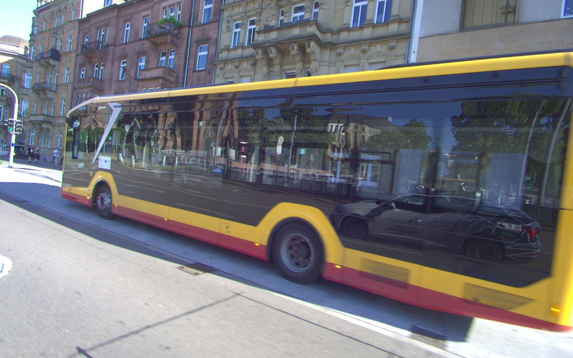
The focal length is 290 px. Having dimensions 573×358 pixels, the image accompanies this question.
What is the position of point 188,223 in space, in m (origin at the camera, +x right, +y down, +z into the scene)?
(-2.02, 0.71, 5.96)

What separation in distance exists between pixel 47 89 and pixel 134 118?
41.0m

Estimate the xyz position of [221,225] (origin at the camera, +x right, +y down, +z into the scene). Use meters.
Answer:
(-1.22, 0.70, 5.46)

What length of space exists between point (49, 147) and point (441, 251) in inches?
1786

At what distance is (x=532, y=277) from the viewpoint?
3034mm

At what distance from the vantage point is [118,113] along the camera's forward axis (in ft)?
24.4

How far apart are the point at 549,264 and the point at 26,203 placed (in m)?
12.1

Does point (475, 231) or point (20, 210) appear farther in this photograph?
point (20, 210)

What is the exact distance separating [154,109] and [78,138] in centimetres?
401

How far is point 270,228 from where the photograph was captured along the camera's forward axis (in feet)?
16.0

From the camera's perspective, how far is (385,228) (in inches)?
151

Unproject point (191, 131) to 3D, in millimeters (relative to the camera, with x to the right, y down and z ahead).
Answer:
(-2371, -1304, 7224)

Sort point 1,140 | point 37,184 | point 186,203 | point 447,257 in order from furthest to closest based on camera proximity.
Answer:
1. point 1,140
2. point 37,184
3. point 186,203
4. point 447,257

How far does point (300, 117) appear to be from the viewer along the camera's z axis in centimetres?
456

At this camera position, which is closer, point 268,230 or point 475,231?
point 475,231

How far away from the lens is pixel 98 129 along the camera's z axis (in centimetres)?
818

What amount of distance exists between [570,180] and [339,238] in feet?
8.43

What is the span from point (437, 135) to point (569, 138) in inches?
46.7

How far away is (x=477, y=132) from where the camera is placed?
11.9 ft

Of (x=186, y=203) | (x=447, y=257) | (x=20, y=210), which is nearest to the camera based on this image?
(x=447, y=257)

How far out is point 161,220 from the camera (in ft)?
21.1

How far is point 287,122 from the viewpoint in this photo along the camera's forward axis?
4840mm

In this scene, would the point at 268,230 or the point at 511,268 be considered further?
the point at 268,230
